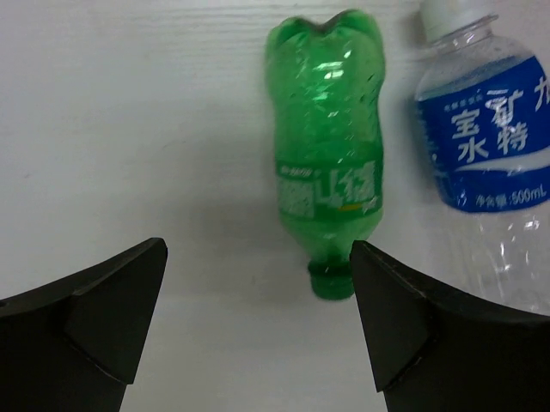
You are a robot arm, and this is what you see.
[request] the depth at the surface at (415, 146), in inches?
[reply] Roughly 8.6 inches.
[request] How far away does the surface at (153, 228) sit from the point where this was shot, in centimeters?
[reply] Looks like 24.1 centimeters.
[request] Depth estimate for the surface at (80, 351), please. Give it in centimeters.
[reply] Its depth is about 8.5 centimeters.
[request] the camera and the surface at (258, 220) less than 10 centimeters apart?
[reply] Nope
